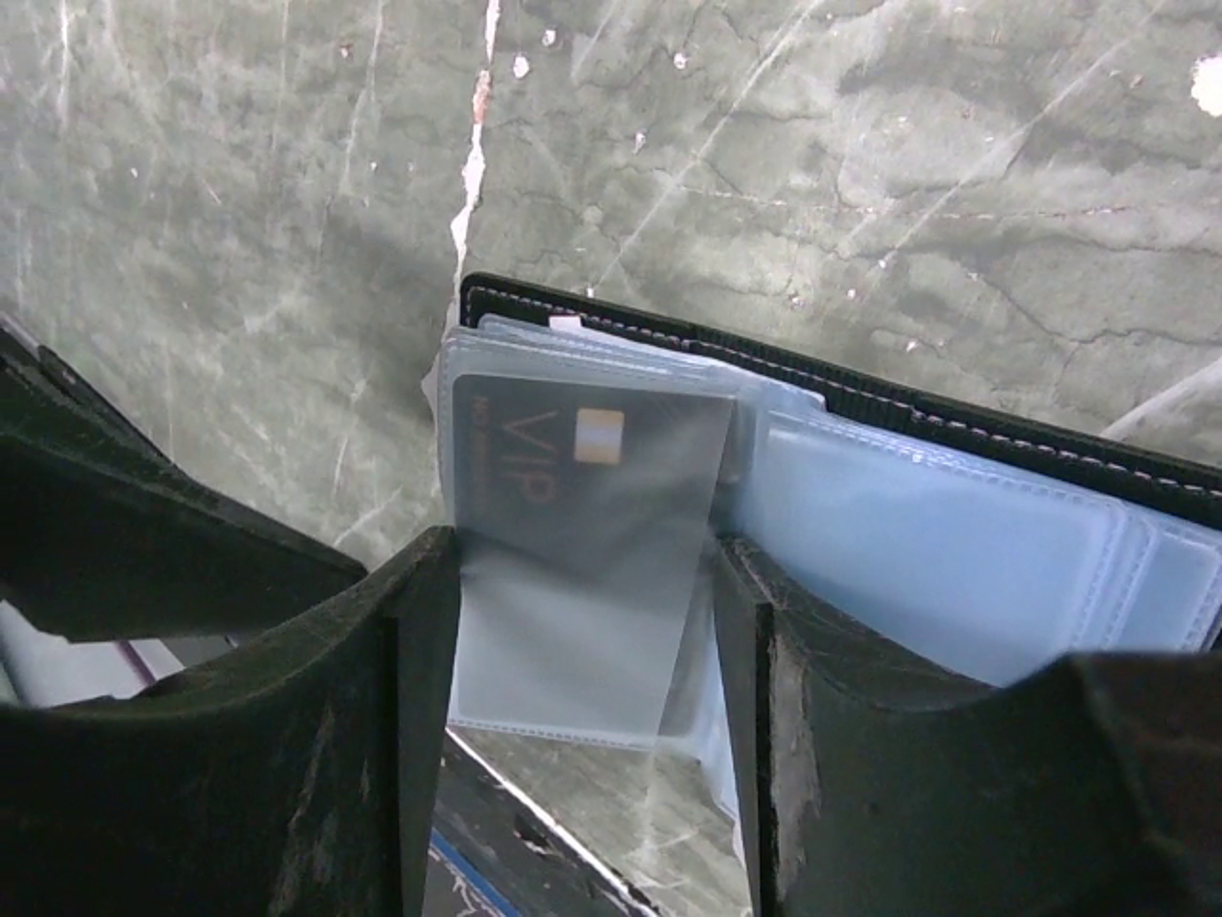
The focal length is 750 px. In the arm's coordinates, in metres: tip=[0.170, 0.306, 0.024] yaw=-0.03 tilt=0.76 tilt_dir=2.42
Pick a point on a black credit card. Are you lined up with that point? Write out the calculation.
Black credit card: pixel (575, 469)
Spot straight below the gripper: (609, 538)
Error right in the image ≈ -0.004 m
Error up in the image ≈ 0.017 m
Image right, in the arm's axes = (cos(yaw), sin(yaw)) = (cos(-0.03), sin(-0.03)) = (1.000, -0.030)
Image up, in the arm's axes = (-sin(yaw), cos(yaw)) = (0.030, 1.000)
Move = error right × image right + error up × image up = -0.004 × (1.000, -0.030) + 0.017 × (0.030, 1.000) = (-0.003, 0.017) m
Target = tip + move = (0.170, 0.306) + (-0.003, 0.017) = (0.167, 0.323) m
Length of the move = √((-0.003)² + 0.017²) = 0.017 m
Lined up (within 0.02 m)? 0.017 < 0.02, so yes
